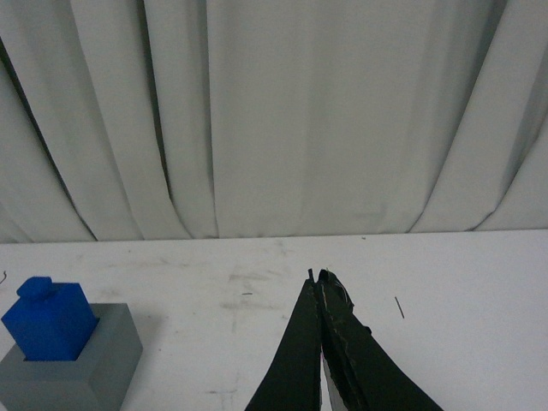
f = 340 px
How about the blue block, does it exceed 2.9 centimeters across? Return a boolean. True
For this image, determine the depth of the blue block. 27.7 centimeters
